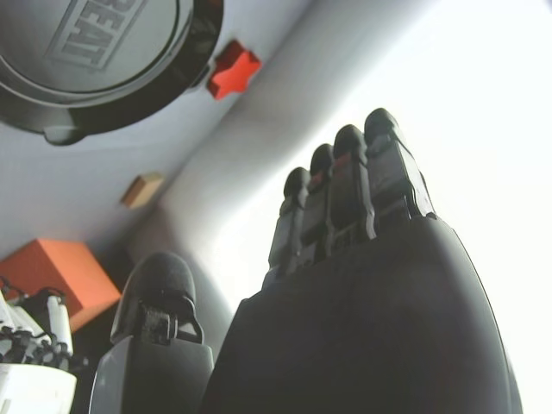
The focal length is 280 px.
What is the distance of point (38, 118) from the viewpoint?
0.18 metres

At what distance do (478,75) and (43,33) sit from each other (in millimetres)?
357

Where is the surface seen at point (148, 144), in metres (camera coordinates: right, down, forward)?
(-0.167, -0.087, 0.325)

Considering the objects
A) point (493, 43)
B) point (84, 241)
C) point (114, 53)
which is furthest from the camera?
point (84, 241)

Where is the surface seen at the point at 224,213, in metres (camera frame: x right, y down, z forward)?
(-0.113, -0.011, 0.454)

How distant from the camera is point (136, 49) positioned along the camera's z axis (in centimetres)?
20.6

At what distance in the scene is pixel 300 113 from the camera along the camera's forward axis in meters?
0.36

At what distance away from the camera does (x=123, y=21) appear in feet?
0.60

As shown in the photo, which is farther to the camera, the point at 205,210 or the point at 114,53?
the point at 205,210

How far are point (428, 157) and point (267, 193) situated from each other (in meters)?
0.22

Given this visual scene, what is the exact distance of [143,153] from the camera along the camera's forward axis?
33.4cm

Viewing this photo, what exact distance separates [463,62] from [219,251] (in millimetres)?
420

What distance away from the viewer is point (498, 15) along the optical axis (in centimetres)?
26.2

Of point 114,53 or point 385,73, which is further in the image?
point 385,73

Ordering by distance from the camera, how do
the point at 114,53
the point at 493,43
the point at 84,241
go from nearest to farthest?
the point at 114,53, the point at 493,43, the point at 84,241

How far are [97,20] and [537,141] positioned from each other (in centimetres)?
39.7

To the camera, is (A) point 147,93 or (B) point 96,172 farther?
(B) point 96,172

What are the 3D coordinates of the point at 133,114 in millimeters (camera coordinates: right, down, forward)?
(-137, -90, 240)

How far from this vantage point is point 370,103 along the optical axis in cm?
33.0

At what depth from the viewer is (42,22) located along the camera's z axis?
15.0 centimetres

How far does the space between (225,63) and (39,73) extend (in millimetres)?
150

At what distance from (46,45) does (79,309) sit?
0.950ft

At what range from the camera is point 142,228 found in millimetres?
526
